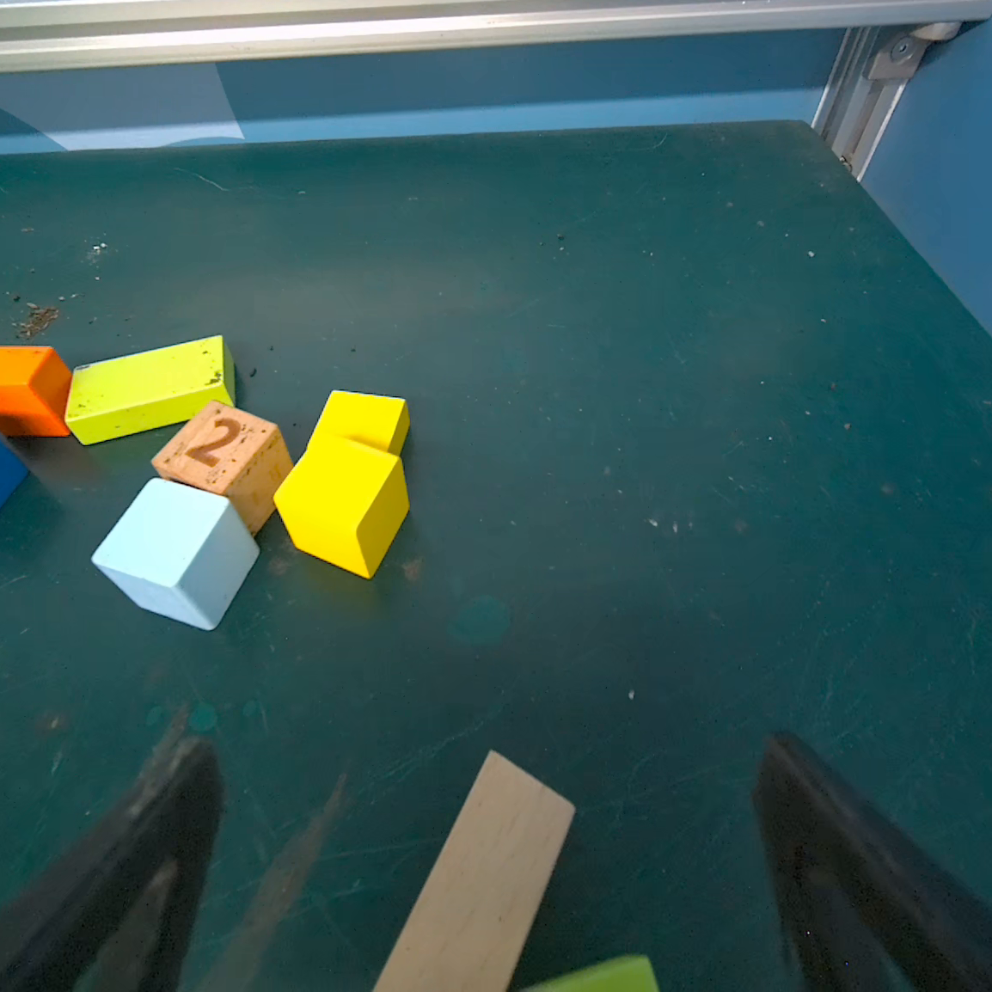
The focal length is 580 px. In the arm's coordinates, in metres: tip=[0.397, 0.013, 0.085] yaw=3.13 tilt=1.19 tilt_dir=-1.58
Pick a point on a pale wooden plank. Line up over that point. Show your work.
Pale wooden plank: at (479, 872)
Going straight down, the gripper lands at: (478, 851)
Offset right in the image: about 0.000 m
Offset up in the image: about -0.004 m
Image right, in the arm's axes = (cos(yaw), sin(yaw)) = (cos(3.13), sin(3.13)) = (-1.000, 0.012)
Image up, in the arm's axes = (-sin(yaw), cos(yaw)) = (-0.012, -1.000)
Move = offset right * image right + offset up * image up = 0.000 * (-1.000, 0.012) + (-0.004) * (-0.012, -1.000) = (0.000, 0.004) m
Goal = tip + move = (0.397, 0.013) + (0.000, 0.004) = (0.397, 0.017) m
Length of the move = sqrt(0.000^2 + 0.004^2) = 0.004 m
Lined up before moving (within 0.02 m)? 0.004 < 0.02, so yes
